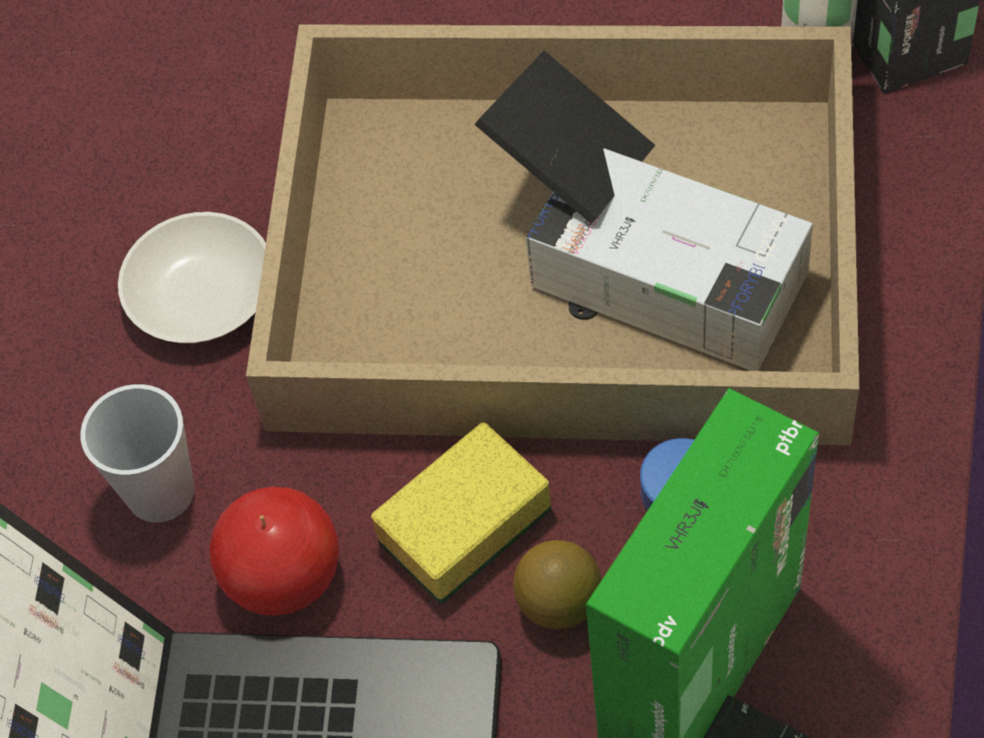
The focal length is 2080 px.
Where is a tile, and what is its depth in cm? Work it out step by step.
Position in the image: (562, 134)
Edges: (508, 87), (608, 172)
Size in the image = sqrt((608 - 508)^2 + (172 - 87)^2) = 131 px
Actual size: about 9.1 cm
Depth = focal length * actual size / size in the image = 2080 * 9.1 / 131 = 144.5 cm
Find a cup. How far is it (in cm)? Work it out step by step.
Position in the image: (138, 442)
Edges: (108, 482), (182, 421)
Size in the image = sqrt((182 - 108)^2 + (482 - 421)^2) = 96 px
Actual size: about 6.4 cm
Depth = focal length * actual size / size in the image = 2080 * 6.4 / 96 = 138.7 cm
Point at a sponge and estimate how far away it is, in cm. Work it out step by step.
Position in the image: (462, 512)
Edges: (400, 564), (523, 458)
Size in the image = sqrt((523 - 400)^2 + (564 - 458)^2) = 162 px
Actual size: about 10.6 cm
Depth = focal length * actual size / size in the image = 2080 * 10.6 / 162 = 136.1 cm
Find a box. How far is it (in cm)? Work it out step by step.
Position in the image: (676, 261)
Edges: (544, 206), (793, 301)
Size in the image = sqrt((793 - 544)^2 + (301 - 206)^2) = 267 px
Actual size: about 18.3 cm
Depth = focal length * actual size / size in the image = 2080 * 18.3 / 267 = 142.6 cm
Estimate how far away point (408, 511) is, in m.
1.351
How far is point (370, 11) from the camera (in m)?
1.625
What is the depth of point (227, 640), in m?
1.345
